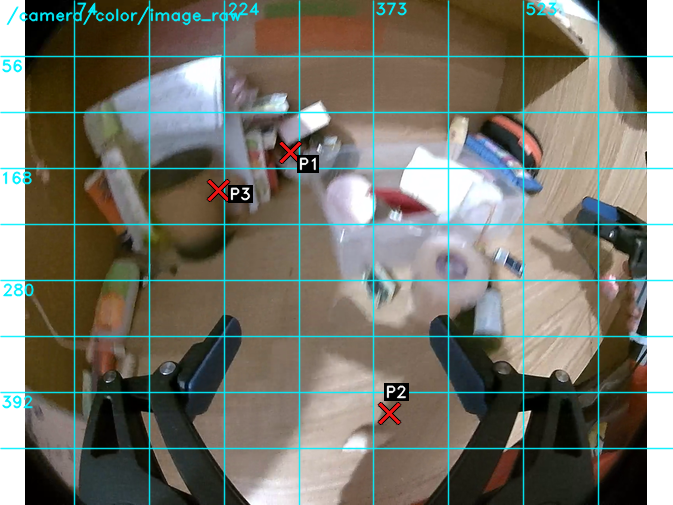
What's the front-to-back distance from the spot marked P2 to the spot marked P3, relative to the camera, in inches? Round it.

By about 3 inches.

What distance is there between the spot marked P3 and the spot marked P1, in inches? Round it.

The distance is about 5 inches.

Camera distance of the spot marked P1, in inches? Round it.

Depth: 13 inches.

